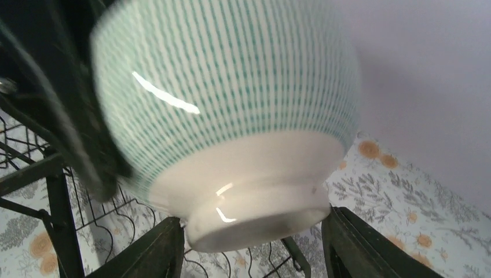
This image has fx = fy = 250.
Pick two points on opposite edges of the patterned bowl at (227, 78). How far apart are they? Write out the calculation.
Physical size ~ 7.7 cm
Opposite edges: (108, 125), (356, 125)
Size in pixels = 356 - 108 = 248 px
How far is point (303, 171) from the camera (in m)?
0.073
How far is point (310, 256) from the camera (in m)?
0.383
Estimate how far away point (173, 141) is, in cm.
6.3
